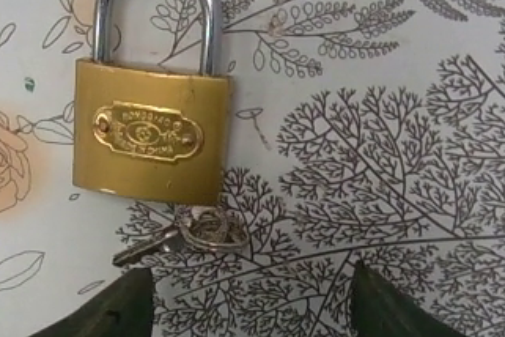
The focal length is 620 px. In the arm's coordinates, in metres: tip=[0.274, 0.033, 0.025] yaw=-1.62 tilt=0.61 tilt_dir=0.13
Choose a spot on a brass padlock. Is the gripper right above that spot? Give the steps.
Brass padlock: at (150, 128)
Spot straight below the gripper: (258, 261)
Error right in the picture ≈ -0.024 m
Error up in the picture ≈ 0.037 m
Picture right, in the arm's axes = (cos(yaw), sin(yaw)) = (cos(-1.62), sin(-1.62)) = (-0.049, -0.999)
Picture up, in the arm's axes = (-sin(yaw), cos(yaw)) = (0.999, -0.049)
Move = error right × picture right + error up × picture up = -0.024 × (-0.049, -0.999) + 0.037 × (0.999, -0.049) = (0.038, 0.022) m
New position = tip + move = (0.274, 0.033) + (0.038, 0.022) = (0.312, 0.055) m
Distance to move = √(0.038² + 0.022²) = 0.044 m
Lined up (within 0.02 m)? 0.044 ≥ 0.02, so no
